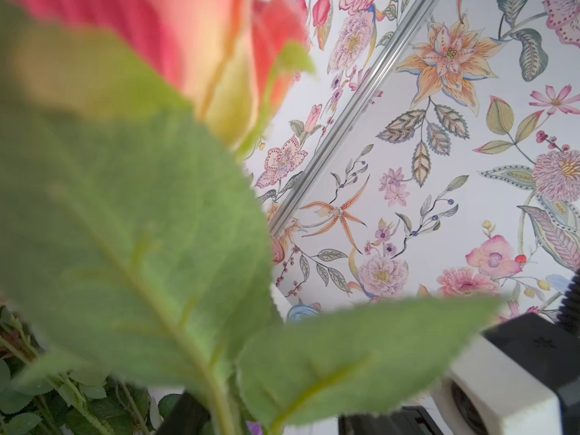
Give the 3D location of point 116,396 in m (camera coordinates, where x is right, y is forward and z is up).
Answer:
(-0.206, 0.314, -0.199)

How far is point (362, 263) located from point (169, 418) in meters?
0.745

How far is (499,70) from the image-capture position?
2.068 ft

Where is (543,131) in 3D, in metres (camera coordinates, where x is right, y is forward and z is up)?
(0.521, 0.594, 0.165)

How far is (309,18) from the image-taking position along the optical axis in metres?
0.486

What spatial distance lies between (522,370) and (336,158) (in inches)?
29.68

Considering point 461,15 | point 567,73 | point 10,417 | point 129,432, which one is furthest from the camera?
point 461,15

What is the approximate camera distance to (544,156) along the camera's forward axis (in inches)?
23.34

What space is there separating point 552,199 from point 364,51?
49.4 centimetres

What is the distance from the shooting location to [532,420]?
78mm

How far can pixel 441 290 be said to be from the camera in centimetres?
67.9

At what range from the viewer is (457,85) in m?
0.667

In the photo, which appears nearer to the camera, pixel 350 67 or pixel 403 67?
pixel 350 67

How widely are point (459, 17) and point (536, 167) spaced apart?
365 millimetres

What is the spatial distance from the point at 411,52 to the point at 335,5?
30.5 cm

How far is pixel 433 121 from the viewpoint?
27.23 inches

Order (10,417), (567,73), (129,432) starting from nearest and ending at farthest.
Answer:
1. (10,417)
2. (129,432)
3. (567,73)

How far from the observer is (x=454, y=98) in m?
0.670

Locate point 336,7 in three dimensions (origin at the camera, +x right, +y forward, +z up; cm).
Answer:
(8.3, 51.4, 35.9)

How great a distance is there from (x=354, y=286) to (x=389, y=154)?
1.138 ft

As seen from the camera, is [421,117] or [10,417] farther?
[421,117]

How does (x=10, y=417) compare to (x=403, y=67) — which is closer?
(x=10, y=417)

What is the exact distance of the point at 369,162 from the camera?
30.10 inches
